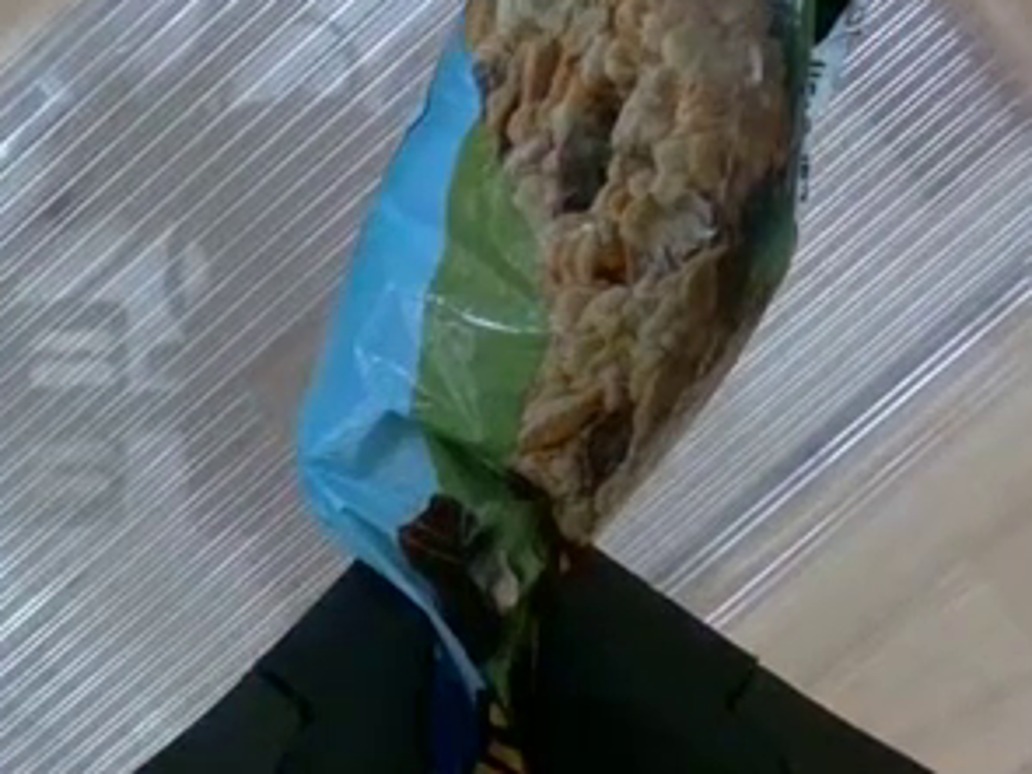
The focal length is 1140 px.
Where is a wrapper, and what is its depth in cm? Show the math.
Pixel: (575, 246)
Opposite edges: (356, 252), (702, 403)
Size in the image = √((702 − 356)² + (403 − 252)²) = 378 px
Actual size ≈ 2.9 cm
Distance from the camera = focal length × actual size ÷ size in the image = 1140 × 2.9 ÷ 378 = 8.7 cm
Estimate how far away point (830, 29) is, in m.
0.089
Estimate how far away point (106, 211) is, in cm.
14.4
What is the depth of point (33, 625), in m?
0.150
